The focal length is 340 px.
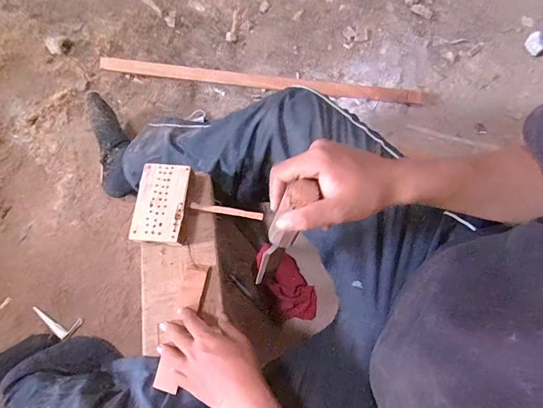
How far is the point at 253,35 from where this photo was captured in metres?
0.986

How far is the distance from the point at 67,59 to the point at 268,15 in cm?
57.9

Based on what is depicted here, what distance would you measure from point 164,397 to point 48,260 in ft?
1.626

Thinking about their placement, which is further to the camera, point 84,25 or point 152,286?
point 84,25

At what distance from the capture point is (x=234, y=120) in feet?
2.015

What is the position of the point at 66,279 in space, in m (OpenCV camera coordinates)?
(-0.460, 0.170, 0.763)

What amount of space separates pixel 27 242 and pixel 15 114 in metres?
0.351

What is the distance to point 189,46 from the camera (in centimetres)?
98.6

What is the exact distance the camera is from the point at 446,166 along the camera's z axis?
1.183 feet

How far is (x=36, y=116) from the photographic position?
2.885 feet

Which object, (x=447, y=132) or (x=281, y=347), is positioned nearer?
(x=281, y=347)

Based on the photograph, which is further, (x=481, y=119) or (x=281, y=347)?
(x=481, y=119)

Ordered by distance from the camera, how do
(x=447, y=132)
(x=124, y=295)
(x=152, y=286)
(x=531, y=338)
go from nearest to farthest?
(x=531, y=338), (x=152, y=286), (x=124, y=295), (x=447, y=132)

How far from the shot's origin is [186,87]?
92.2 centimetres

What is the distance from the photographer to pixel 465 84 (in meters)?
0.904

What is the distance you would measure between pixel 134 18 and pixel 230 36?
297mm

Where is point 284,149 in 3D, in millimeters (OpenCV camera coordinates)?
(22, -92, 575)

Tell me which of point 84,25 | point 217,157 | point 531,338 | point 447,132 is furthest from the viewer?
point 84,25

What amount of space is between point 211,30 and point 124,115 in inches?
14.24

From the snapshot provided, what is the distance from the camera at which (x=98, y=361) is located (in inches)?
24.86

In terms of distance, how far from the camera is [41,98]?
2.920 ft

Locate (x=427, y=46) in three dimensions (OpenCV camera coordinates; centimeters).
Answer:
(44.0, -44.3, 95.7)

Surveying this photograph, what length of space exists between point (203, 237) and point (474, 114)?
77.4 cm
